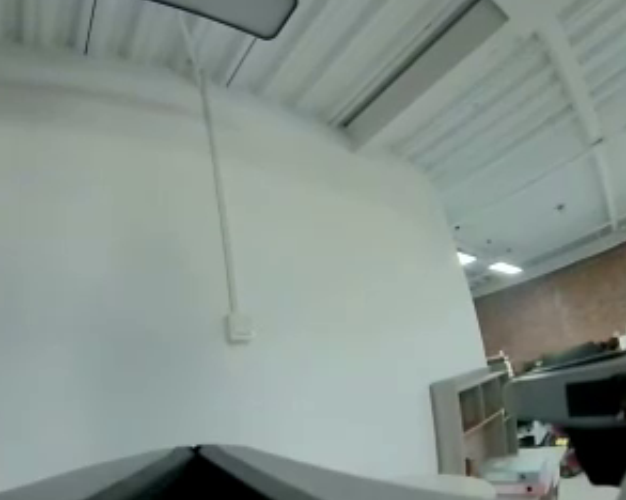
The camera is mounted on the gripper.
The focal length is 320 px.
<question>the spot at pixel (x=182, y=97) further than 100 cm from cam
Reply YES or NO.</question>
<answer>YES.</answer>
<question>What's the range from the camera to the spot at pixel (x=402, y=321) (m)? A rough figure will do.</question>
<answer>1.66 m.</answer>
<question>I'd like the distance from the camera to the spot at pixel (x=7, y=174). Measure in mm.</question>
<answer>671 mm.</answer>
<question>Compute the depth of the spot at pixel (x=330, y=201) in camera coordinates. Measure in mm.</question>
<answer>1646 mm.</answer>
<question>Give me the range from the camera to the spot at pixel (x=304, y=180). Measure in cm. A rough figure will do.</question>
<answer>159 cm.</answer>
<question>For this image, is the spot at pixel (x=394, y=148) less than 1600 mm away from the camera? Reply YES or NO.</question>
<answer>NO.</answer>
